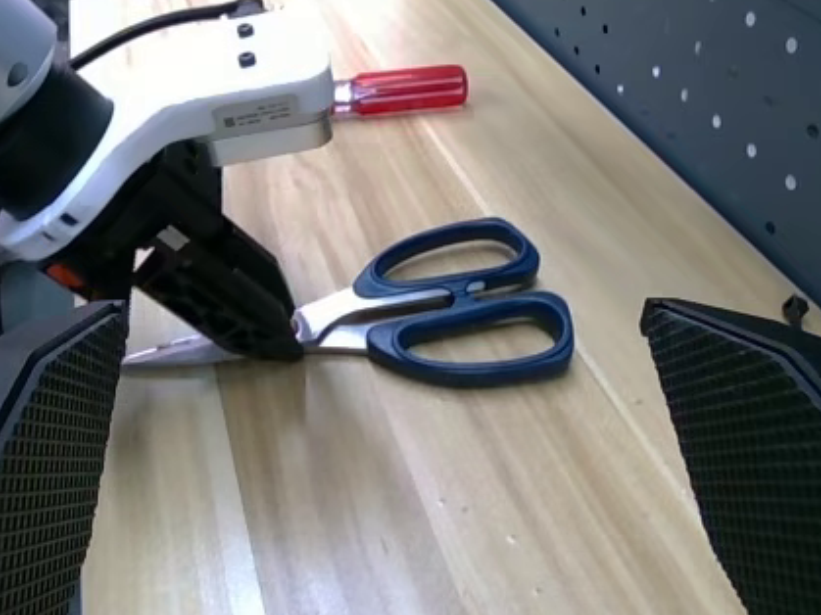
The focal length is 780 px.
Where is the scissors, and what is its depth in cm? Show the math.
Position in the image: (377, 320)
Opposite edges: (297, 334), (548, 293)
Size in pixels = sqrt((548 - 297)^2 + (334 - 293)^2) = 254 px
Physical size ≈ 10.2 cm
Distance = focal length * physical size / size in pixels = 780 * 10.2 / 254 = 31.3 cm
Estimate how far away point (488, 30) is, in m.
0.511
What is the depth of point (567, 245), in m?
0.347
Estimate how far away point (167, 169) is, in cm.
24.1
